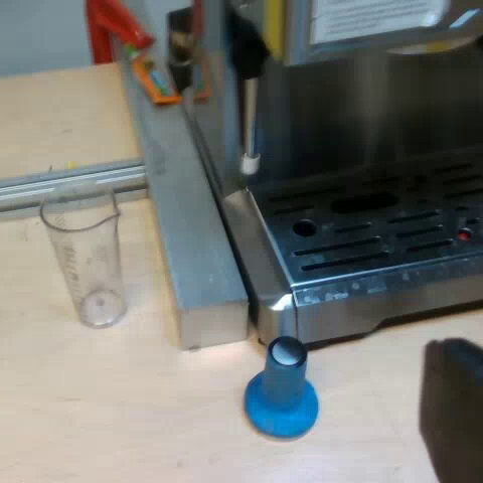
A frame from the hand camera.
Next: the espresso machine at (403, 131) or the blue tamper at (282, 387), which is closer to the camera?
the blue tamper
How far does the camera sit from the steam wand at (250, 111)?
449 millimetres
Find the distance between the metal bar at (191, 231) and the camera.
481 millimetres
how far is it the steam wand at (250, 111) to the blue tamper at (282, 387)
201 millimetres
Any idea how wide the blue tamper at (282, 387) is?
44 millimetres
